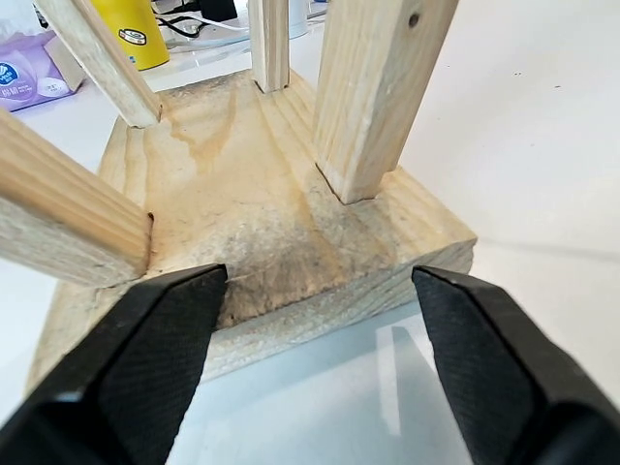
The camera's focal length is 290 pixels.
* **proximity winner point 176,92 vs point 5,158:** point 5,158
* **point 280,320 depth value:** 9.7 centimetres
* **point 338,46 z-depth:** 9.7 centimetres
* **depth at point 195,167:** 15.7 centimetres
* **true distance point 176,92 to point 338,46:** 19.5 centimetres
